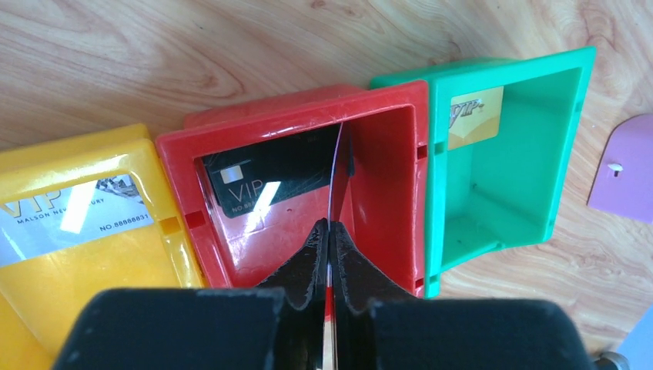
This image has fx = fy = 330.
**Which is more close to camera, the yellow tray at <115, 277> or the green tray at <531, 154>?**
The yellow tray.

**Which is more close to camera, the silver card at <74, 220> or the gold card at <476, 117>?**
The silver card.

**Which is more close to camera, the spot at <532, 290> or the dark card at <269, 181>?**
The dark card at <269, 181>.

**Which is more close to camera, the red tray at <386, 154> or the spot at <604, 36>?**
The red tray at <386, 154>.

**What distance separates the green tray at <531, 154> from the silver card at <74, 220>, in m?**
0.292 metres.

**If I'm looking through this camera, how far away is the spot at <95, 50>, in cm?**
16.1 centimetres.

